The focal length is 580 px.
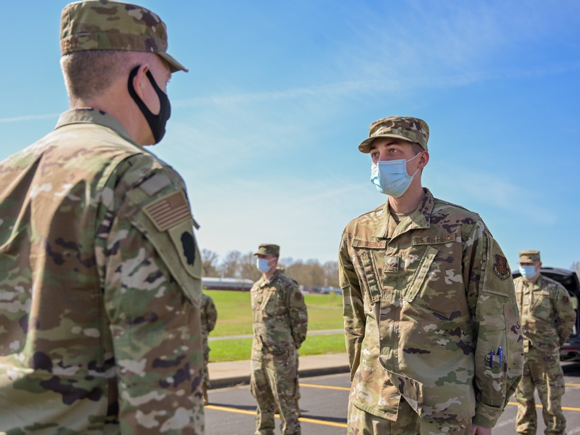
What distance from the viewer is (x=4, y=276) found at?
159cm

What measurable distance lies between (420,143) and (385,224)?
0.59 m

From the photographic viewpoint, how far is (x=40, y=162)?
1636 mm

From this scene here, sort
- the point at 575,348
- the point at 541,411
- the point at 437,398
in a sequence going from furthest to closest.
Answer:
the point at 575,348, the point at 541,411, the point at 437,398

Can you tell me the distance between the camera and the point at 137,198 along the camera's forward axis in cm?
146

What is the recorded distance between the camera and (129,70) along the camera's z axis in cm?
177

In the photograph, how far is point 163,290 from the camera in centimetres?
143

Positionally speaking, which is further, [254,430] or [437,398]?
[254,430]

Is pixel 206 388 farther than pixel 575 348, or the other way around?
pixel 575 348

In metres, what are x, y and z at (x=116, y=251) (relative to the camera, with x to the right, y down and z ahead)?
(-0.43, 0.08, 1.42)

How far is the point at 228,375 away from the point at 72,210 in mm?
10278

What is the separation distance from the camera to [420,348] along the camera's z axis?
335 cm

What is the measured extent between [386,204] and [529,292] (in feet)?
19.2

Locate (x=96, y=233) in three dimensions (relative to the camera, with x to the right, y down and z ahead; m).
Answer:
(-0.49, 0.04, 1.47)

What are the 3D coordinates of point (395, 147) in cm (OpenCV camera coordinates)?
(71, -47, 392)

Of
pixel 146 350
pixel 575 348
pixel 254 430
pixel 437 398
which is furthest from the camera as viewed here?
pixel 575 348

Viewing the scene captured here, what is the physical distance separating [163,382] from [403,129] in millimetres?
2777

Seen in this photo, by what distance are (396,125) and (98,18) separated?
94.8 inches

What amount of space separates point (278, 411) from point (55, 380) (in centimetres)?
807

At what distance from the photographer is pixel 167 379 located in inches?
55.6

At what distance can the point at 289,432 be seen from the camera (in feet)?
22.6

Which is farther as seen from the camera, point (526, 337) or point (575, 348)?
point (575, 348)

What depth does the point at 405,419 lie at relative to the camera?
129 inches
